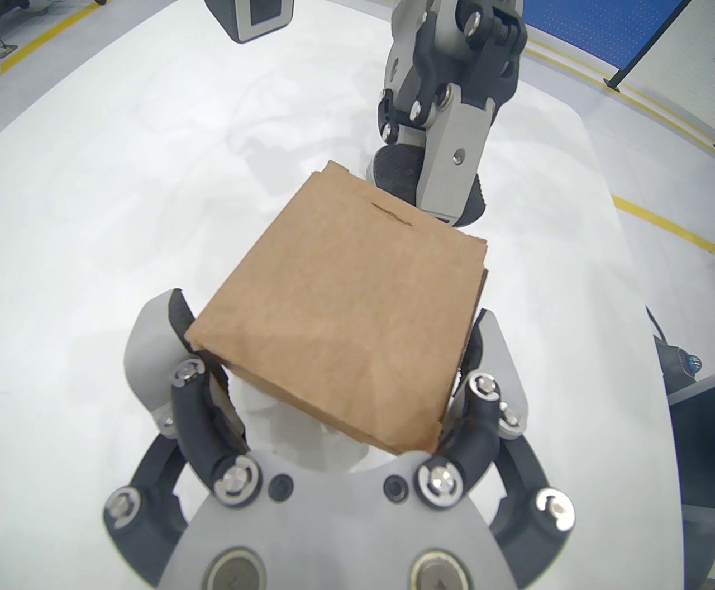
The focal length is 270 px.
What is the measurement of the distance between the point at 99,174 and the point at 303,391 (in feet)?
0.737

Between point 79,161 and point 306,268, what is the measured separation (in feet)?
0.721

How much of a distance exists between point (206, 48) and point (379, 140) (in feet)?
0.687

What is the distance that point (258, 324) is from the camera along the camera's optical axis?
0.265 feet

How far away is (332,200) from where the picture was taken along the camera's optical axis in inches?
4.13

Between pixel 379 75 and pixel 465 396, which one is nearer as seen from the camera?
pixel 465 396

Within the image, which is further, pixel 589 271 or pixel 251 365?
pixel 589 271

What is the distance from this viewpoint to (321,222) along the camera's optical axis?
3.93 inches

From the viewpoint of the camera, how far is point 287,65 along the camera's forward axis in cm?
27.6

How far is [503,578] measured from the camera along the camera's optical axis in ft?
0.144

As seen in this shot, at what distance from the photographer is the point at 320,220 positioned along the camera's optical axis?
100mm

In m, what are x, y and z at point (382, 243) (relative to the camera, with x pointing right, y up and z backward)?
(0.015, 0.021, -0.102)

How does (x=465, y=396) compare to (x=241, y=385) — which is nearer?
(x=465, y=396)

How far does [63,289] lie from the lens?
14.5cm

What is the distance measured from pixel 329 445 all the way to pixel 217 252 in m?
0.137

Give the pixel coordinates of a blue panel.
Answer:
[604,28]

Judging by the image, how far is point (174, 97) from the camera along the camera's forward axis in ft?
0.735

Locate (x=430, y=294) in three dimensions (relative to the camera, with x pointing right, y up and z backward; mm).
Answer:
(33, 2, -99)
